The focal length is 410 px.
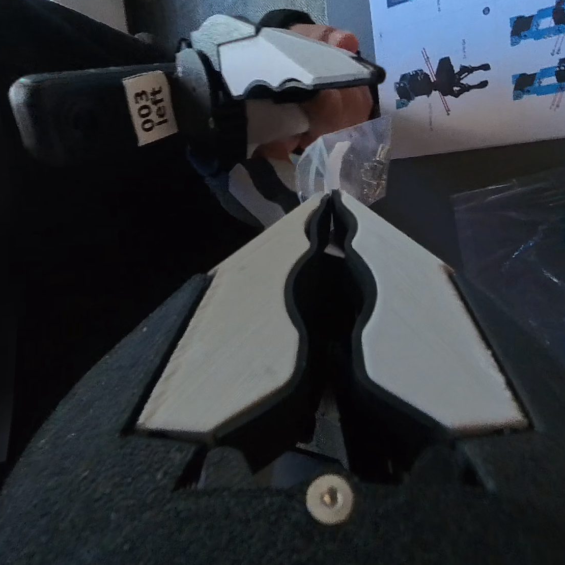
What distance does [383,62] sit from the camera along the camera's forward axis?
32.9 cm

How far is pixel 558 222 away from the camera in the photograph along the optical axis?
0.280 metres

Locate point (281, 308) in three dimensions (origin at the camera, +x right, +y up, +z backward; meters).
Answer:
(0.001, -0.005, -0.088)

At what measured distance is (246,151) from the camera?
0.792 ft

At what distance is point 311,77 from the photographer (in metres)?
0.148

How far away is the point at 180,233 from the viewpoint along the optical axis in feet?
1.465

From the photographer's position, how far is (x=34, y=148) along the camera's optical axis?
21.5 centimetres

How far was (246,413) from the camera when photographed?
0.230 ft

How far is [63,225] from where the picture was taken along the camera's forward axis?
341 millimetres

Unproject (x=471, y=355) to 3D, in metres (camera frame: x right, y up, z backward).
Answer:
(0.035, -0.013, -0.073)

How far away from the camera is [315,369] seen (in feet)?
1.492
